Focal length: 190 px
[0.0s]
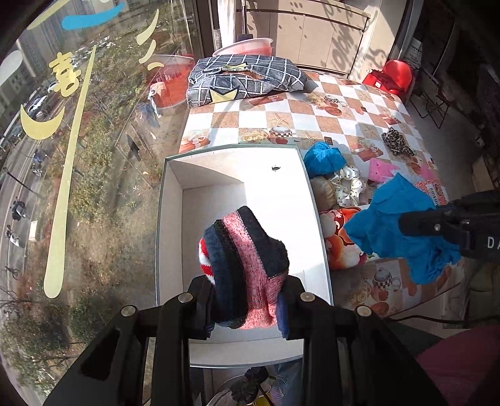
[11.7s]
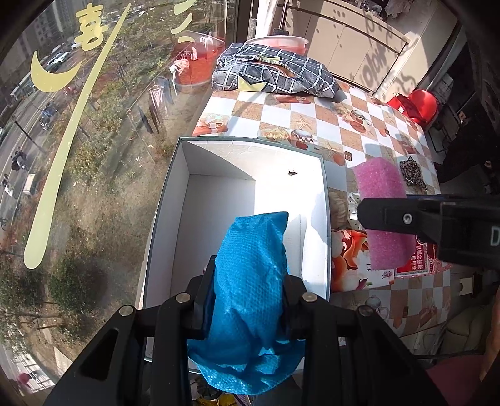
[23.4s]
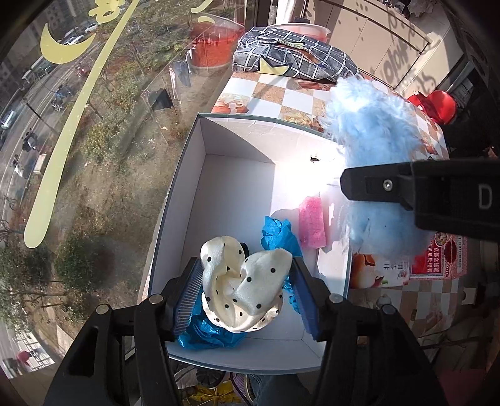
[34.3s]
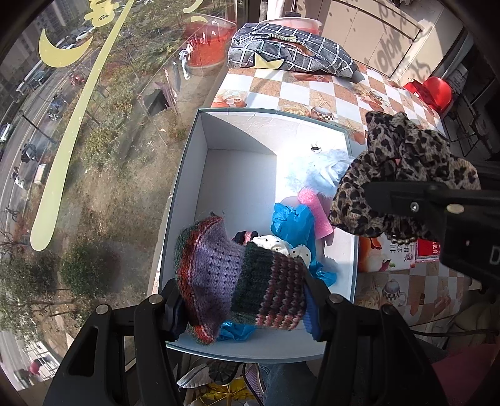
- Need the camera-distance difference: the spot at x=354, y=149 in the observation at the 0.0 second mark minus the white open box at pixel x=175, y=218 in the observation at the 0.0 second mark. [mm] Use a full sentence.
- Subtracting the depth of the white open box at pixel x=175, y=218 in the observation at the 0.0 second mark from that of the spot at x=354, y=149 in the observation at the 0.0 second mark gives 95mm.
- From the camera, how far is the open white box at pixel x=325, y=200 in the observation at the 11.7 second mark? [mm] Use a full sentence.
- The open white box at pixel x=325, y=200 in the observation at the 11.7 second mark lies at roughly 226mm from the camera.
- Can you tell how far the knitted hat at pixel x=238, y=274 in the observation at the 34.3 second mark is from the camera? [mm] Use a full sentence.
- From where the picture was taken, the knitted hat at pixel x=238, y=274 in the observation at the 34.3 second mark is about 87mm away.
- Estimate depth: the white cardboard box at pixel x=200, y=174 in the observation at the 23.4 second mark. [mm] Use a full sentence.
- Along the camera's viewing axis, the white cardboard box at pixel x=200, y=174 in the observation at the 23.4 second mark is 297mm out.
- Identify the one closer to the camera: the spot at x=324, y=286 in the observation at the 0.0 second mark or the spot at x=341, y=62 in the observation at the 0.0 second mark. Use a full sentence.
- Comparing the spot at x=324, y=286 in the observation at the 0.0 second mark and the spot at x=341, y=62 in the observation at the 0.0 second mark, the smaller distance from the camera belongs to the spot at x=324, y=286 in the observation at the 0.0 second mark.
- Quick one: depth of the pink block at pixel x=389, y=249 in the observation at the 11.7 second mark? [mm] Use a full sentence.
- The camera is separated from the pink block at pixel x=389, y=249 in the observation at the 11.7 second mark by 88mm.
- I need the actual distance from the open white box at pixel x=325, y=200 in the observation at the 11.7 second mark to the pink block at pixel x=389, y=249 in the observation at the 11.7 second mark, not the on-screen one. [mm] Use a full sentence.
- In the real scene, the open white box at pixel x=325, y=200 in the observation at the 11.7 second mark and the pink block at pixel x=389, y=249 in the observation at the 11.7 second mark are separated by 144mm, point to point.
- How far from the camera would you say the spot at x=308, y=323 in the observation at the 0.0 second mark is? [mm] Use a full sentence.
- The range from the camera to the spot at x=308, y=323 in the observation at the 0.0 second mark is 67mm.
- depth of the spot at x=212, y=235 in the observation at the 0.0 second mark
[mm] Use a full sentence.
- Seen from the camera, the spot at x=212, y=235 in the observation at the 0.0 second mark lies at a depth of 98mm.
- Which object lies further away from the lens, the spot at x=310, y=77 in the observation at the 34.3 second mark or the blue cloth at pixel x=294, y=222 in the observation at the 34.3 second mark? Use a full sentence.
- Comparing the blue cloth at pixel x=294, y=222 in the observation at the 34.3 second mark and the spot at x=310, y=77 in the observation at the 34.3 second mark, the more distant object is the spot at x=310, y=77 in the observation at the 34.3 second mark.
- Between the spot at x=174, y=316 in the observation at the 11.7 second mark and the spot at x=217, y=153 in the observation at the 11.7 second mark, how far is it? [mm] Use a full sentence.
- The distance from the spot at x=217, y=153 in the observation at the 11.7 second mark to the spot at x=174, y=316 in the observation at the 11.7 second mark is 247mm.
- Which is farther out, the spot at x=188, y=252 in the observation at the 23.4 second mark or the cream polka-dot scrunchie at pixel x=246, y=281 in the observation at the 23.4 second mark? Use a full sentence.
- In terms of distance to the camera, between the spot at x=188, y=252 in the observation at the 23.4 second mark and the cream polka-dot scrunchie at pixel x=246, y=281 in the observation at the 23.4 second mark the larger belongs to the spot at x=188, y=252 in the observation at the 23.4 second mark.
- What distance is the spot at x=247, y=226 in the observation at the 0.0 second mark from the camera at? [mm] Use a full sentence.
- The spot at x=247, y=226 in the observation at the 0.0 second mark is at a depth of 97mm.
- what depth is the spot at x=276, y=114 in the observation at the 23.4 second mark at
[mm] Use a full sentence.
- The spot at x=276, y=114 in the observation at the 23.4 second mark is at a depth of 340mm.
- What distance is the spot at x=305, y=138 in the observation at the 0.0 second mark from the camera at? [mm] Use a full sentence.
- The z-distance from the camera to the spot at x=305, y=138 in the observation at the 0.0 second mark is 398mm.
